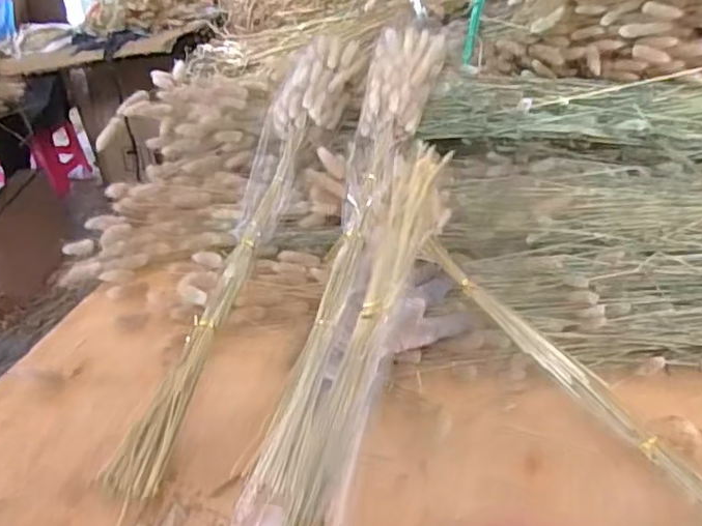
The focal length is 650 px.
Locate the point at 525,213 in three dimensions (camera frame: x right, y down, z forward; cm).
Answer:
(19.6, -5.6, 74.5)

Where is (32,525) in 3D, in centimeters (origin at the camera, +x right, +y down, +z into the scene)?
(-24.9, 20.6, 50.2)

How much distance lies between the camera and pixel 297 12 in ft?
3.511

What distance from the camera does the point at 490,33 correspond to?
37.34 inches

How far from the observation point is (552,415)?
0.553m

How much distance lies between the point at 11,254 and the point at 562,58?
151.4 cm

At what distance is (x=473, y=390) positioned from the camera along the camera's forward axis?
0.588 m

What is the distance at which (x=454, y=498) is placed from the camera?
50.3 centimetres

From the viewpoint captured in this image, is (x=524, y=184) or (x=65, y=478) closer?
(x=65, y=478)

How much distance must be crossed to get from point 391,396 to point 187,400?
0.584ft

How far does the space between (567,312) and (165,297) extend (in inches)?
16.62

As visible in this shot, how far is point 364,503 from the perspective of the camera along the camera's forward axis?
500mm

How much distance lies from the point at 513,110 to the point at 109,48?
107.7 cm

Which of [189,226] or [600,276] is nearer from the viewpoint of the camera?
[600,276]

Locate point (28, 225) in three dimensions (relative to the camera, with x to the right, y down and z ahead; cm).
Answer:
(-90.5, -10.6, 179.7)

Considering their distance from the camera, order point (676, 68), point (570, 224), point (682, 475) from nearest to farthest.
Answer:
point (682, 475), point (570, 224), point (676, 68)

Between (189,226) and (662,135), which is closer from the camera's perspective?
(662,135)

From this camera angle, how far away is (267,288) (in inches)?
28.06

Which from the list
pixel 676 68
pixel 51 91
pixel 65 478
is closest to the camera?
pixel 65 478

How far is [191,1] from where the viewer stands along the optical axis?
1.699 metres

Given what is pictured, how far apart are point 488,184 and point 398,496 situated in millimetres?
415

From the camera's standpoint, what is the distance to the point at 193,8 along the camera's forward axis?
5.401ft

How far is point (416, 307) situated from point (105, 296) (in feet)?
1.189
